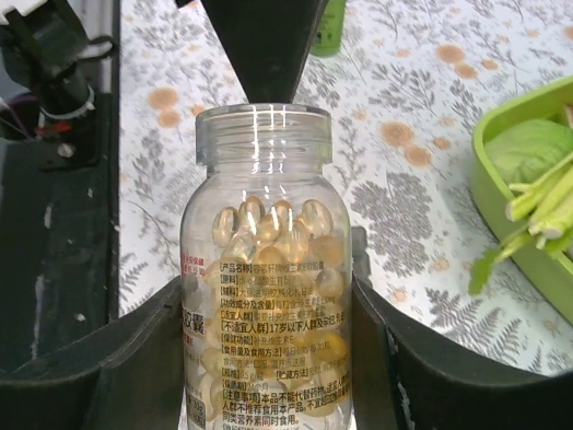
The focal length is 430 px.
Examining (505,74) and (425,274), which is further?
(505,74)

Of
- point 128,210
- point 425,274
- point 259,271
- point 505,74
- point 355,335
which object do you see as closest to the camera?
point 259,271

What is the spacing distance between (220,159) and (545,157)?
0.38 m

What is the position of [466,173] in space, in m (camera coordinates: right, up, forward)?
(0.206, 0.047, 0.500)

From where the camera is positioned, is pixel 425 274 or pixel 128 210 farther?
pixel 128 210

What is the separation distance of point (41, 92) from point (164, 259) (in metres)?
0.25

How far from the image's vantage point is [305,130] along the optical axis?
4.45 inches

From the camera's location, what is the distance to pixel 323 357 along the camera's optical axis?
0.11 meters

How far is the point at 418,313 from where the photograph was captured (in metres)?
0.41

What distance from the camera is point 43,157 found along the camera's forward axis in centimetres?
50.4

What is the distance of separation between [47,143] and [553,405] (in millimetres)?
577

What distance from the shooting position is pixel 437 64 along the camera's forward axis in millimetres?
607

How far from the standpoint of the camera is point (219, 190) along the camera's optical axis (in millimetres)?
113

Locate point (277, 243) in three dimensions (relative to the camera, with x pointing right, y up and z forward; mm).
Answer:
(-2, -7, 108)

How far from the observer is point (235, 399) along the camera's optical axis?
0.348 feet

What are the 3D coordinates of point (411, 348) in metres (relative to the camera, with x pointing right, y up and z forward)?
(0.025, -0.026, 0.084)

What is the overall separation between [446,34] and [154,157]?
45.7cm

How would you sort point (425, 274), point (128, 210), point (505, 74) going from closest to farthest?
point (425, 274), point (128, 210), point (505, 74)

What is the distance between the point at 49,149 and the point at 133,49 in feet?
0.67

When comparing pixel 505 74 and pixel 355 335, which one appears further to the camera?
pixel 505 74

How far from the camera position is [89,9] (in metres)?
0.67

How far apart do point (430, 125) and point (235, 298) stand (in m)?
0.49

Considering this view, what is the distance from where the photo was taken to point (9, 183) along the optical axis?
0.49 m
